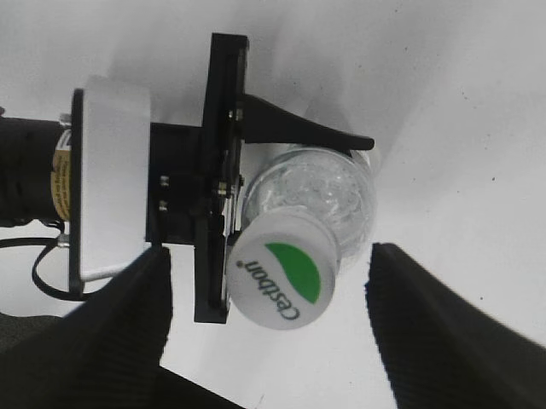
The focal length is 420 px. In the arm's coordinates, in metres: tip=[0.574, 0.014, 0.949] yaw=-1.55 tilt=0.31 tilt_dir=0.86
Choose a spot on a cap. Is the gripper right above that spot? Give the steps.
Cap: at (284, 269)
Spot straight below the gripper: (270, 276)
Error right in the image ≈ 0.006 m
Error up in the image ≈ 0.007 m
Image right, in the arm's axes = (cos(yaw), sin(yaw)) = (cos(-1.55), sin(-1.55)) = (0.021, -1.000)
Image up, in the arm's axes = (-sin(yaw), cos(yaw)) = (1.000, 0.021)
Move = error right × image right + error up × image up = 0.006 × (0.021, -1.000) + 0.007 × (1.000, 0.021) = (0.007, -0.006) m
New position = tip + move = (0.574, 0.014) + (0.007, -0.006) = (0.581, 0.008) m
Distance to move = √(0.007² + (-0.006)²) = 0.009 m
Lined up (within 0.02 m)? 0.009 < 0.02, so yes
